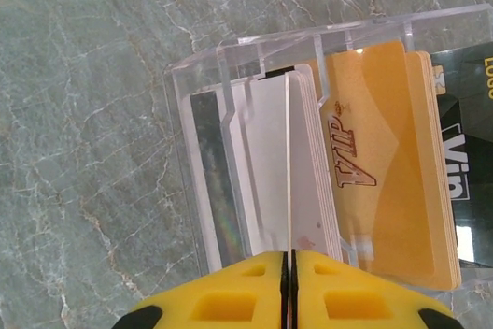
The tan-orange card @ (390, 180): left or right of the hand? Should be right.
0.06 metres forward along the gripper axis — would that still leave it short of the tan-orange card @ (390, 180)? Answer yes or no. No.
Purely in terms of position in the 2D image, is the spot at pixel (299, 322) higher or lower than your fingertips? In the 2D image, the spot at pixel (299, 322) appears lower than the fingertips.
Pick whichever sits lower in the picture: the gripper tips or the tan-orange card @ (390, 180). In the picture, the gripper tips appear lower than the tan-orange card @ (390, 180).
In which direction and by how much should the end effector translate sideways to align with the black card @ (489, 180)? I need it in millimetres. 75 millimetres to the right or so.
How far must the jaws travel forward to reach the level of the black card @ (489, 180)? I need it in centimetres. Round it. Approximately 5 centimetres.
